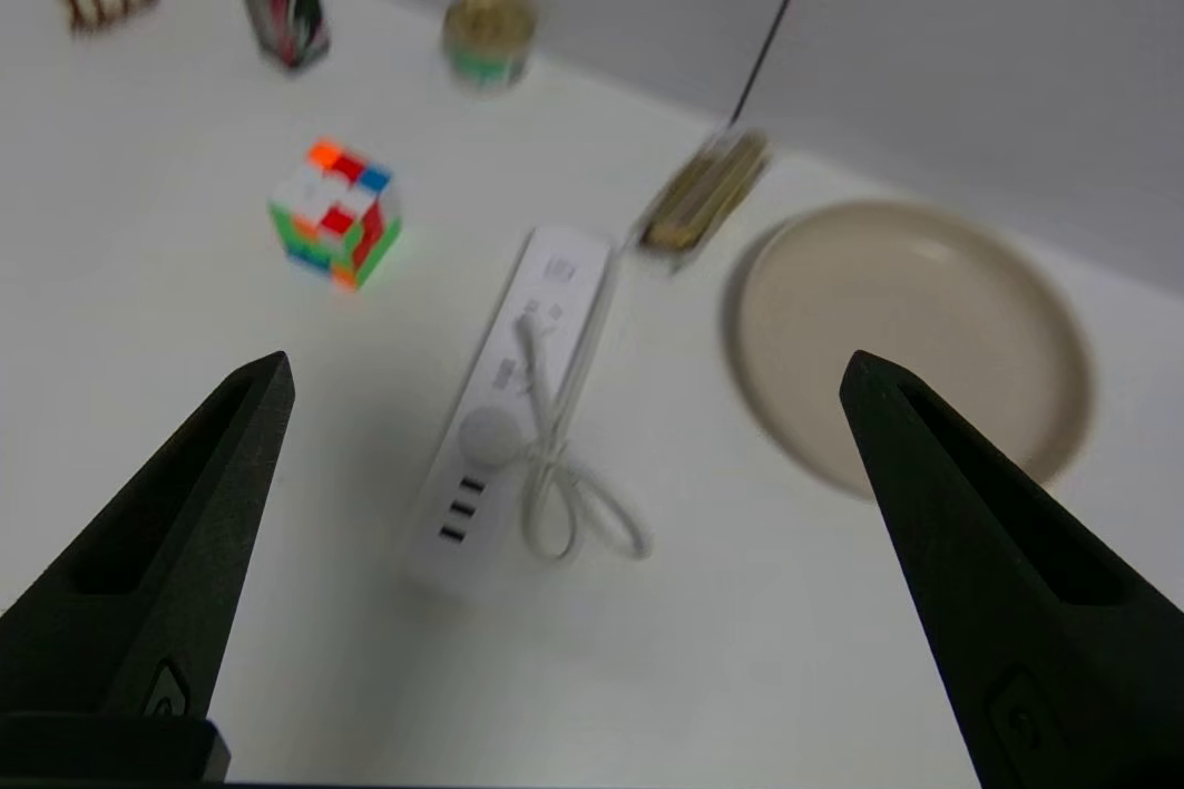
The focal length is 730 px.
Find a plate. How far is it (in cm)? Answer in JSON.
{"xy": [880, 276], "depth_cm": 46.2}
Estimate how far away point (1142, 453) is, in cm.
43.4
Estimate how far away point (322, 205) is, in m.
0.401
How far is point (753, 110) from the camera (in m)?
0.500
